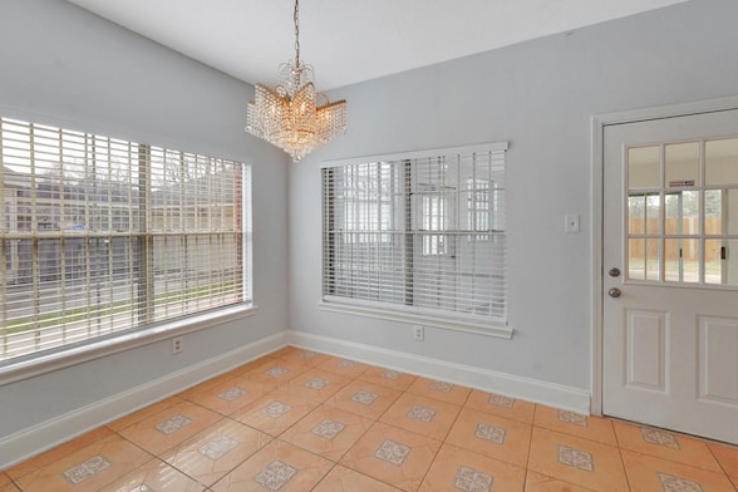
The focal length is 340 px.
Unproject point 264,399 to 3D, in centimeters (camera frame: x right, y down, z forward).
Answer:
(-81, 119, 270)

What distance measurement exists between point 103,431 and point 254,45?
2.92m

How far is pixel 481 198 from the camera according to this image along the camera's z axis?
2.79 meters

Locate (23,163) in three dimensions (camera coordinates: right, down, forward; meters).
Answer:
(-2.03, -0.48, 2.03)

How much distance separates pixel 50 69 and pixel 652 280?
4.06m

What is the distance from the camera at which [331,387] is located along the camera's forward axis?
2885 millimetres

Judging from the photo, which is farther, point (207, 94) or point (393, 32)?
point (207, 94)

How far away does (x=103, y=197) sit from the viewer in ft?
7.85

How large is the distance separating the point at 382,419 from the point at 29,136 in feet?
9.29

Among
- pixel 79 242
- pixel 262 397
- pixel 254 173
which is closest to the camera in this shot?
pixel 79 242

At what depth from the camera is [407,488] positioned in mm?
1792

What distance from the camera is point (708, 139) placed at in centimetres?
207

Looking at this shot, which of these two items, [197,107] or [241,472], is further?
[197,107]

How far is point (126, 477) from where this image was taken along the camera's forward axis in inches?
74.4

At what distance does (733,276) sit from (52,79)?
171 inches

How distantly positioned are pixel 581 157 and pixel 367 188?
5.89 ft

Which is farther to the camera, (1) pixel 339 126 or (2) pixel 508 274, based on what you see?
(2) pixel 508 274

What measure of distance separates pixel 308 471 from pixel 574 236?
230 cm

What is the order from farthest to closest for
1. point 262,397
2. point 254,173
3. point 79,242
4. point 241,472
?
point 254,173 → point 262,397 → point 79,242 → point 241,472

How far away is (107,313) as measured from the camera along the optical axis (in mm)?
2441

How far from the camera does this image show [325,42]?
2592mm

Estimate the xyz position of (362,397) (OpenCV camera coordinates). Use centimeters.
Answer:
(-5, 119, 272)

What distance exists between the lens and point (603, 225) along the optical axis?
2.36 m
